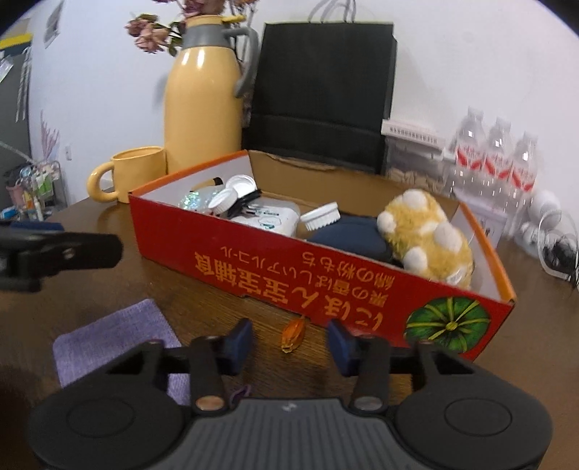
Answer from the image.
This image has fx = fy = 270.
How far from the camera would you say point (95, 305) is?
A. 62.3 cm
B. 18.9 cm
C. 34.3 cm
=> B.
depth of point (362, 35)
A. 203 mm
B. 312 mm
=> B.
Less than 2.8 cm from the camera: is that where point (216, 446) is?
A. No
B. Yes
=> A.
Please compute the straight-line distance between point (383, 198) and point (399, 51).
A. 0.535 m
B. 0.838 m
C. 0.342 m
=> C.
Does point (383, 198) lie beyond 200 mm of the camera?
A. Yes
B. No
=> A.
